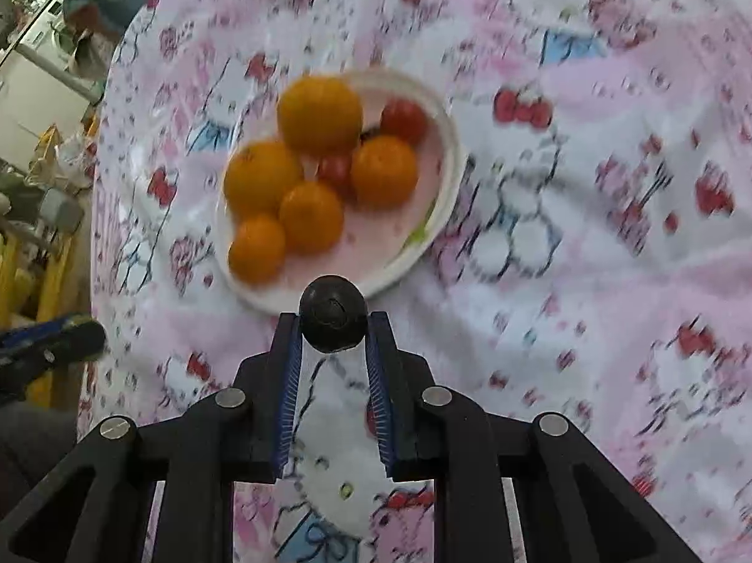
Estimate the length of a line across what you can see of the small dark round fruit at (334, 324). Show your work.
Real size ≈ 2.6 cm
Edge pixels: (326, 275), (339, 351)
Apparent size = √((339 − 326)² + (351 − 275)²) = 77 px
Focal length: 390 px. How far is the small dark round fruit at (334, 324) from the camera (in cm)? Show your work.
Depth = focal length × real size / apparent size = 390 × 2.6 / 77 = 13.2 cm
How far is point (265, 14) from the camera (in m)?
0.41
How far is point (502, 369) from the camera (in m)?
0.17
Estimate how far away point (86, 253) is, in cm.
150.0
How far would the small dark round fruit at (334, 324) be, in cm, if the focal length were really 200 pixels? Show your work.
Depth = focal length × real size / apparent size = 200 × 2.6 / 77 = 6.8 cm
